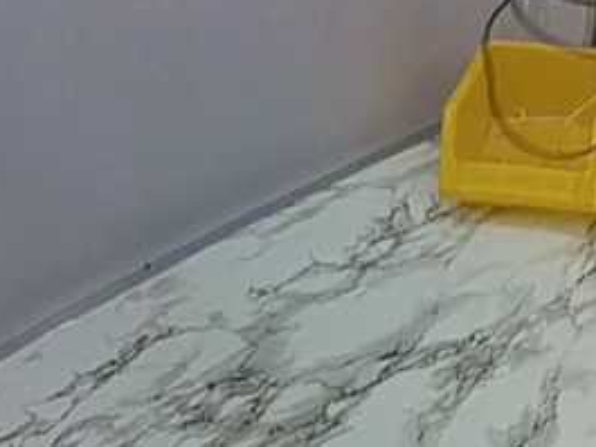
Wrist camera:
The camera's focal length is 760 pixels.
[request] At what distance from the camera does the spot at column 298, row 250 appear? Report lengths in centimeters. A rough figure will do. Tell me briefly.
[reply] The distance from the camera to the spot at column 298, row 250 is 57 centimeters.
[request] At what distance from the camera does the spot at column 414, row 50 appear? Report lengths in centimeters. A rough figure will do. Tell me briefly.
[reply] The distance from the camera to the spot at column 414, row 50 is 67 centimeters.
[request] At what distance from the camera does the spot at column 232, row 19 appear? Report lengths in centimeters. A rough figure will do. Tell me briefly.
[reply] The distance from the camera to the spot at column 232, row 19 is 56 centimeters.
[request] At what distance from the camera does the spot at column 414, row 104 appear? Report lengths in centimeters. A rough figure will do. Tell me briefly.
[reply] The distance from the camera to the spot at column 414, row 104 is 70 centimeters.
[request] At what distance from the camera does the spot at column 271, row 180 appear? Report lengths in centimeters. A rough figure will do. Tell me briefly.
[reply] The distance from the camera to the spot at column 271, row 180 is 65 centimeters.
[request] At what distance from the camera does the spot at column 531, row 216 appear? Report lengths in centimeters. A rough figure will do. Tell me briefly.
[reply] The distance from the camera to the spot at column 531, row 216 is 56 centimeters.
